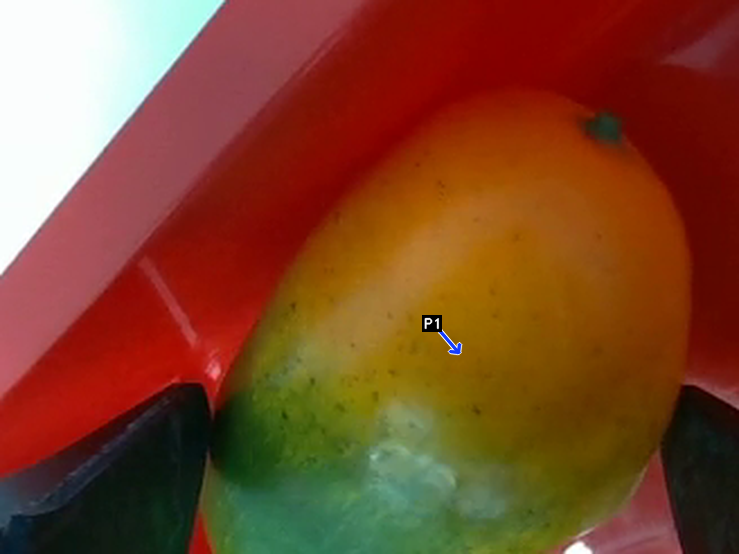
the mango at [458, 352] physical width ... 5.8 centimetres.
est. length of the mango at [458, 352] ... 9.1 centimetres.
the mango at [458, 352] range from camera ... 11.6 centimetres.
